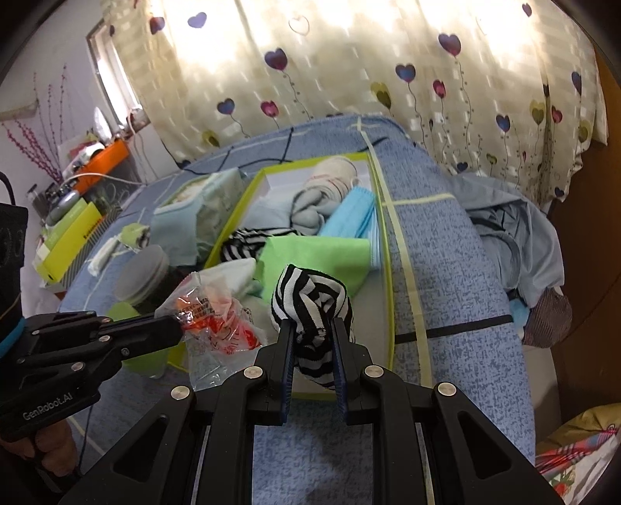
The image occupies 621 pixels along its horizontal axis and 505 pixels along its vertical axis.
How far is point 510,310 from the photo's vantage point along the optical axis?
0.134 meters

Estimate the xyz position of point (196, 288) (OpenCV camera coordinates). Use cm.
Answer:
(-6.4, 1.4, 12.5)

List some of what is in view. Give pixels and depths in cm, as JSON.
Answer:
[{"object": "rolled black-and-white striped sock", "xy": [311, 299], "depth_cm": 12.1}, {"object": "packet", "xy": [217, 311], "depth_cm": 12.4}]

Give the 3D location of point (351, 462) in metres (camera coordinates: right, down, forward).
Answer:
(0.024, 0.115, 0.102)

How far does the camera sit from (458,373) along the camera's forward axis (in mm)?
119

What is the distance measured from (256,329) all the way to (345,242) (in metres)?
0.089

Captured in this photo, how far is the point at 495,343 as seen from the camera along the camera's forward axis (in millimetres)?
122

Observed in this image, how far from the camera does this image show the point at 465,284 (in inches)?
6.28

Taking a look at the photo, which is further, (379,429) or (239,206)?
(239,206)

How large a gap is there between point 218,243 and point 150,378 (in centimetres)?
15.1

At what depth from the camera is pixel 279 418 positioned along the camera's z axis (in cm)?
6.4

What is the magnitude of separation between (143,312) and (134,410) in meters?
0.098

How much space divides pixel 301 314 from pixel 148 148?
2.857 ft

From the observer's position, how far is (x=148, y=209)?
0.451 meters

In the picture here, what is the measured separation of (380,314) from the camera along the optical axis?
0.166 metres

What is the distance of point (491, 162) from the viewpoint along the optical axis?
485 millimetres

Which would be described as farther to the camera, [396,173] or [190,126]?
[190,126]

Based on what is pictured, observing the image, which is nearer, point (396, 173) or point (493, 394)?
point (493, 394)
